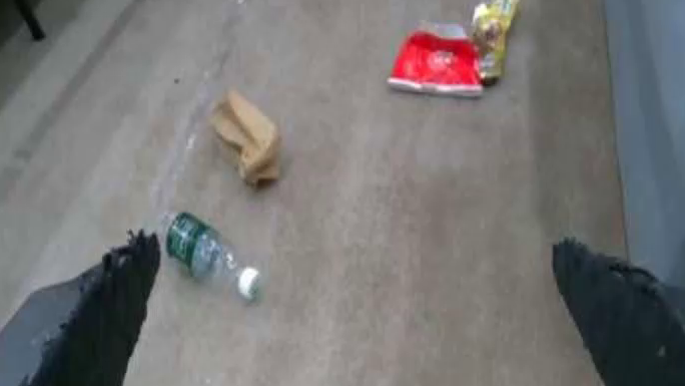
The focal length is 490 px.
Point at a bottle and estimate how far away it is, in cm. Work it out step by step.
Position in the image: (209, 254)
Opposite edges: (166, 219), (254, 300)
Apparent size = sqrt((254 - 166)**2 + (300 - 219)**2) = 120 px
Physical size ~ 16.2 cm
Distance from the camera = focal length * physical size / apparent size = 490 * 16.2 / 120 = 66.2 cm
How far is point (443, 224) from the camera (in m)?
0.73
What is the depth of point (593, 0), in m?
0.97
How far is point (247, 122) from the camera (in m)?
0.81
